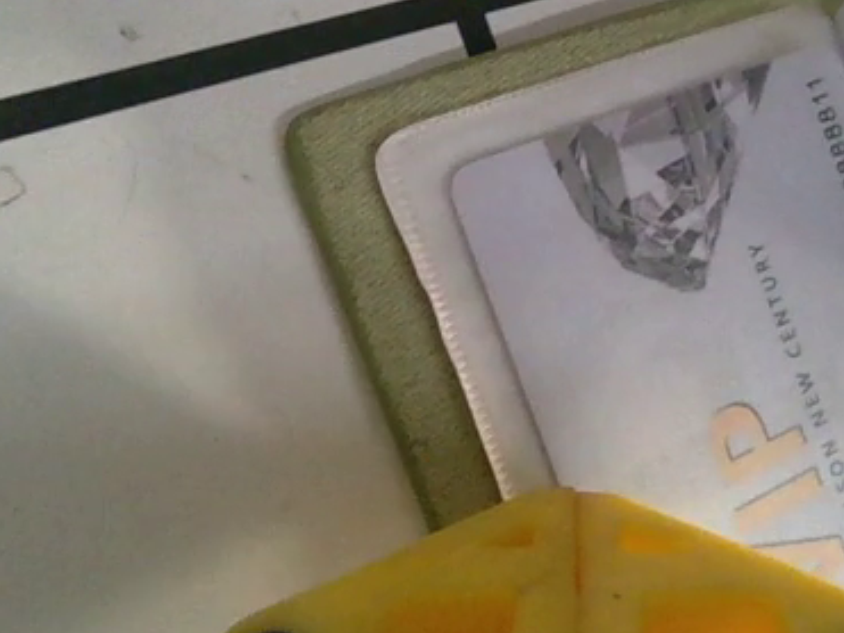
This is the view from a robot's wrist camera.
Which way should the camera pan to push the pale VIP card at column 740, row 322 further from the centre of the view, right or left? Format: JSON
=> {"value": "left"}
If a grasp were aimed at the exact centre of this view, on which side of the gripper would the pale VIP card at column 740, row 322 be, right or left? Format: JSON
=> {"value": "right"}
